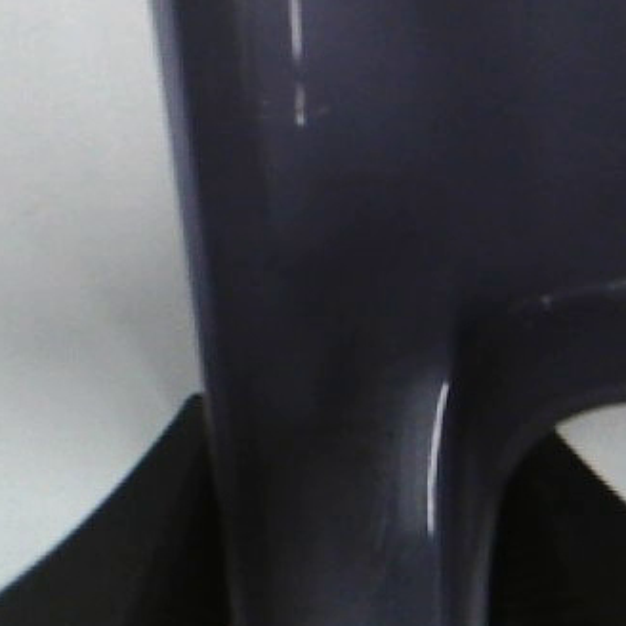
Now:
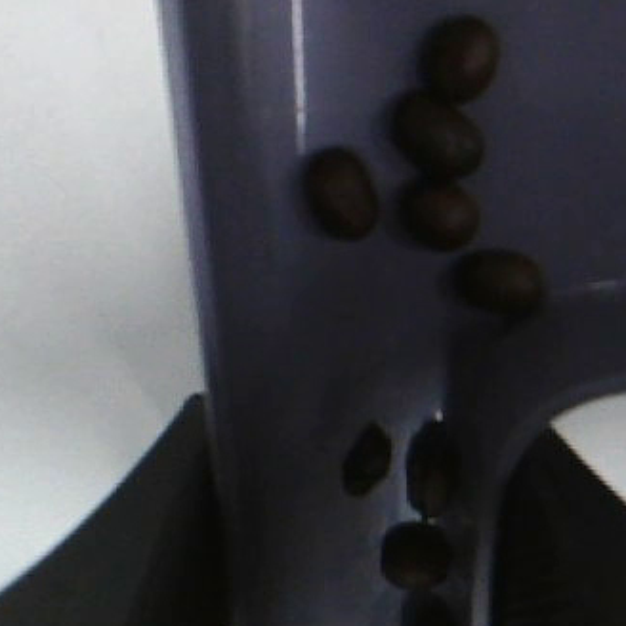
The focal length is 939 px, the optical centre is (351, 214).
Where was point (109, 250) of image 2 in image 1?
[108, 203]
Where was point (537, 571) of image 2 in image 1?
on the gripper
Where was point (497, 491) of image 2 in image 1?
on the gripper
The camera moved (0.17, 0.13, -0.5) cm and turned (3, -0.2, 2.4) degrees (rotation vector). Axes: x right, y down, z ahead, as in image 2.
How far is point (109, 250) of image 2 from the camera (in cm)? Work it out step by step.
Match in image 1: (108, 203)
Lens distortion: small
Without the rotation = (108, 203) rotated by (-3, 0.2, -2.4) degrees = (112, 262)
Disparity in y = 262 - 250 = 12 px
Pixels from centre = 262 - 214 = 48 px
Depth = (focal length * move down - pixels from centre * move ahead) / disparity = (939 * 0.13 - 48 * (-0.5)) / 12 = (122.07 - (-24)) / 12 = 146.07 / 12 = 12.2 cm
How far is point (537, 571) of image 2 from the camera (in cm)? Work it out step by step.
Match in image 1: it moves with the camera, so can't triangulate
Depth ≈ 8.9 cm
